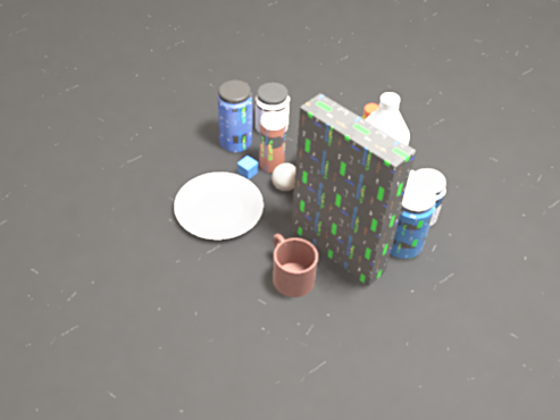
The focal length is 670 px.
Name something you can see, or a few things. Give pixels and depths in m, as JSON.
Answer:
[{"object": "can", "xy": [272, 141], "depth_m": 1.378}, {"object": "plate", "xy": [218, 206], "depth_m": 1.382}, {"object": "jar", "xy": [235, 116], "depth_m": 1.408}, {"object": "mug", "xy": [294, 260], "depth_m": 1.286}]

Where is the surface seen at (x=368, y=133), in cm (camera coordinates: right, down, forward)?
(13.9, -12.2, 107.9)

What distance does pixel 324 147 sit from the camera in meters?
1.130

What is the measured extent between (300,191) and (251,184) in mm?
181

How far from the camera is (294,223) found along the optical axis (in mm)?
1333

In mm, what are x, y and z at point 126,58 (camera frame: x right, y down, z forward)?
(-397, -394, 1711)

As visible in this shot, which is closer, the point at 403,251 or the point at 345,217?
the point at 345,217

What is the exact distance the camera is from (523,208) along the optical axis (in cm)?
141.2

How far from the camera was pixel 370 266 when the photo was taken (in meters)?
1.226

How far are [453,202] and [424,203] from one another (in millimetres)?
224

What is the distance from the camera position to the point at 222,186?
1413mm

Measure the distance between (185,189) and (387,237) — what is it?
17.43 inches

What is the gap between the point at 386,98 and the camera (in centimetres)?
114.5

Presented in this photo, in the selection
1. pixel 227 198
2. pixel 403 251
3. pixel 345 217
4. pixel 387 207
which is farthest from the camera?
pixel 227 198

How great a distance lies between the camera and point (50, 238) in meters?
1.314

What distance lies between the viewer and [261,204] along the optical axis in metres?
1.370

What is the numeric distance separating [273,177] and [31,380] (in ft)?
2.004

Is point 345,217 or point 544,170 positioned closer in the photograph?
point 345,217
